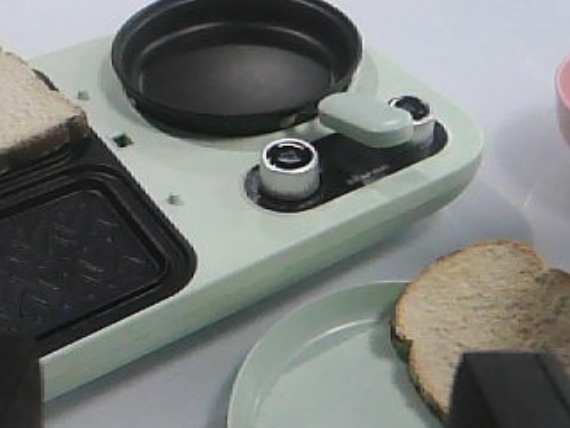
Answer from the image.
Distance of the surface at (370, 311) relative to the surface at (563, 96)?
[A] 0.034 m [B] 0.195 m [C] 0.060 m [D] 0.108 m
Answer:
[B] 0.195 m
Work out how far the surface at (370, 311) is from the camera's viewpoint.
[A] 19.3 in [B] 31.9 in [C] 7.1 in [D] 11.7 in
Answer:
[A] 19.3 in
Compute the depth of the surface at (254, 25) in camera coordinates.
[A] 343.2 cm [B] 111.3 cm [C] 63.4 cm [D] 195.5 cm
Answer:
[C] 63.4 cm
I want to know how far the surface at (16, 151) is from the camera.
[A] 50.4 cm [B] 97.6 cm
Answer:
[A] 50.4 cm
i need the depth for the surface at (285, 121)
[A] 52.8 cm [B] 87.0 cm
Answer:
[A] 52.8 cm
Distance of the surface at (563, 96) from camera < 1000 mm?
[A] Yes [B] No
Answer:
[A] Yes
